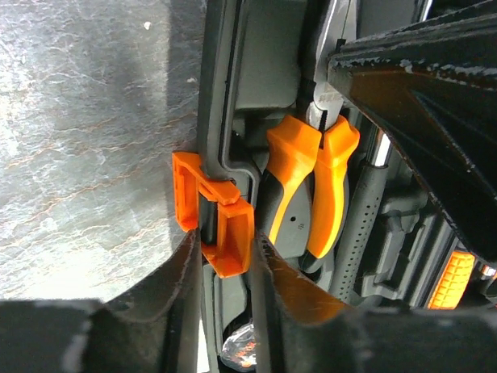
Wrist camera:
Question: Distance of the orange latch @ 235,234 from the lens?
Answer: Estimated at 0.134 m.

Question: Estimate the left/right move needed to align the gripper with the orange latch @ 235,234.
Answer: Maybe 0.003 m to the right.

